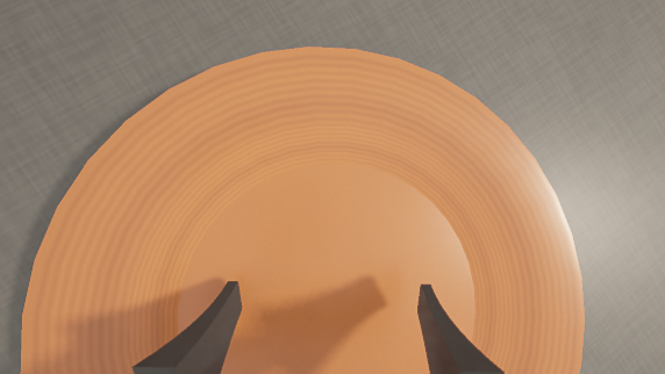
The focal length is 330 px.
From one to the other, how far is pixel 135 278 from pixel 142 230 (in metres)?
0.020

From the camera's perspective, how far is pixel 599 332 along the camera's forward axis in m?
0.177

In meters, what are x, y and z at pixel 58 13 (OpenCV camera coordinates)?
(-0.126, -0.080, 0.159)

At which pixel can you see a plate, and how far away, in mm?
(307,237), 159 mm

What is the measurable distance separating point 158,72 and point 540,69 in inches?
8.06

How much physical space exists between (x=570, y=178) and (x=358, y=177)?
0.125 meters

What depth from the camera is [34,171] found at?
0.501ft

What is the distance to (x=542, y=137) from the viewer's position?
18.3 cm

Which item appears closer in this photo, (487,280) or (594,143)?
(487,280)

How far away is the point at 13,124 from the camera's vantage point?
15.3 cm

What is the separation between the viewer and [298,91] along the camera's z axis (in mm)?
156

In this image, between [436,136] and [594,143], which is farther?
[594,143]

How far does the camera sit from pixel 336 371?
0.156m

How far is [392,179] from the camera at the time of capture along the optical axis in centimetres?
16.7

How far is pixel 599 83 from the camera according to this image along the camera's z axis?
0.623 ft

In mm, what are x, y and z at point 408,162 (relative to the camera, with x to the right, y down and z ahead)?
(39, -13, 165)

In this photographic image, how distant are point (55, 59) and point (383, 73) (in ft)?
0.495
